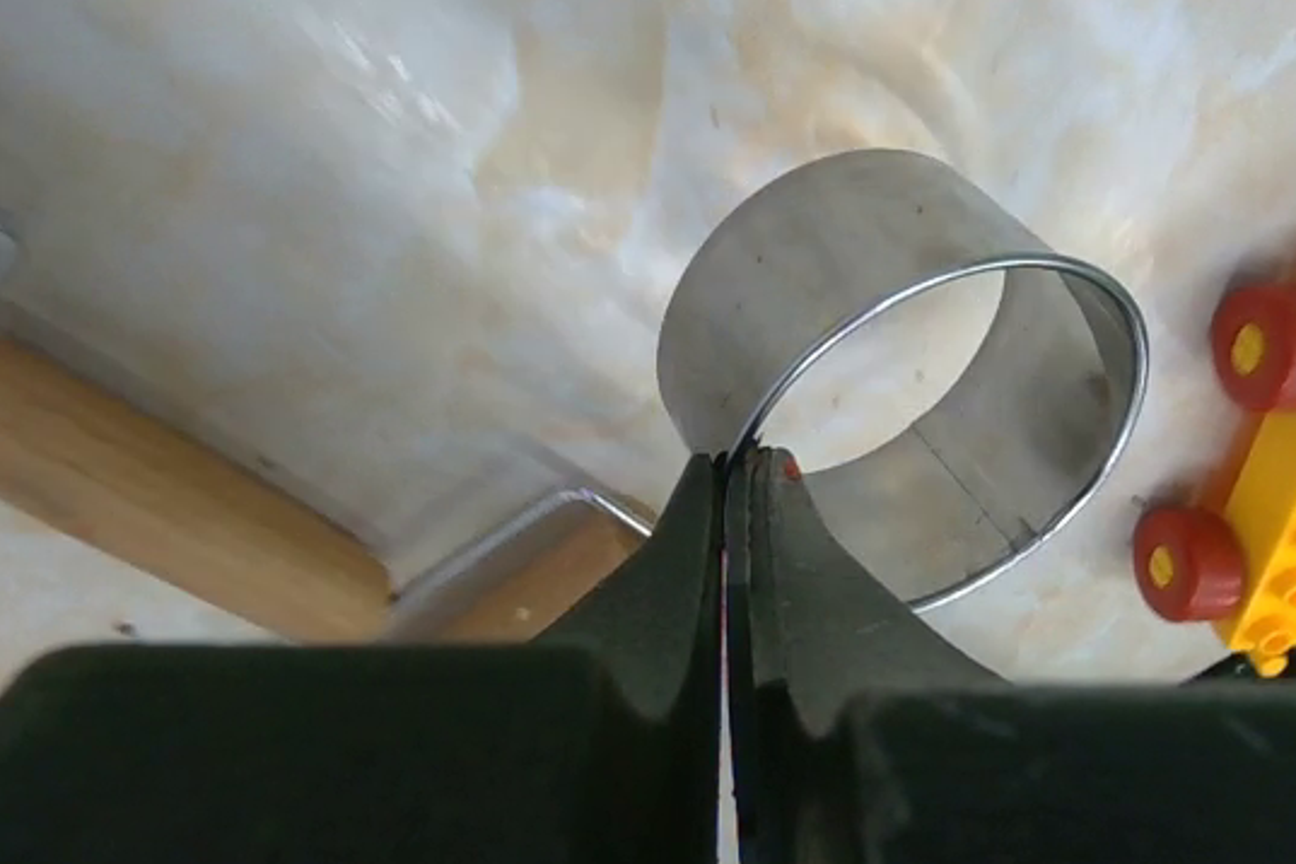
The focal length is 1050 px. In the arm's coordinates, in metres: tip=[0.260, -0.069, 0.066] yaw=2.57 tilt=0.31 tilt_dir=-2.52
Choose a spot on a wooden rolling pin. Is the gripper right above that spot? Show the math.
Wooden rolling pin: at (8, 418)
Where the gripper would land: (709, 271)
Offset right in the image ≈ -0.118 m
Offset up in the image ≈ -0.006 m
Image right, in the arm's axes = (cos(yaw), sin(yaw)) = (cos(2.57), sin(2.57)) = (-0.841, 0.541)
Image up, in the arm's axes = (-sin(yaw), cos(yaw)) = (-0.541, -0.841)
Move = offset right × image right + offset up × image up = -0.118 × (-0.841, 0.541) + (-0.006) × (-0.541, -0.841) = (0.102, -0.059) m
Goal = tip + move = (0.260, -0.069) + (0.102, -0.059) = (0.362, -0.128) m
Length of the move = √(0.102² + (-0.059)²) = 0.118 m
Lined up (within 0.02 m)? 0.118 ≥ 0.02, so no
